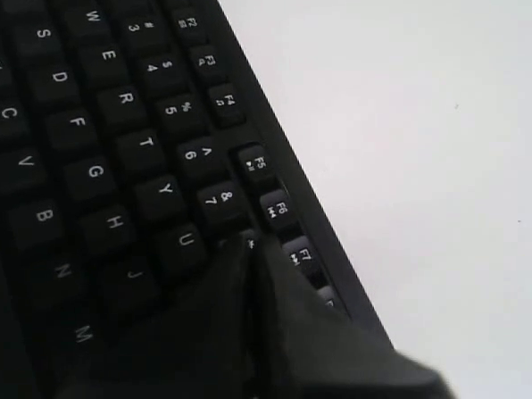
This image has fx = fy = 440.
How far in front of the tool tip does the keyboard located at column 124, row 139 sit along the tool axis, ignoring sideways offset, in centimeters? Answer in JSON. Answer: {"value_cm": 4.9}
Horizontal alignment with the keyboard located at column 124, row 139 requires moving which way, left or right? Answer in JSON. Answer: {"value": "left"}
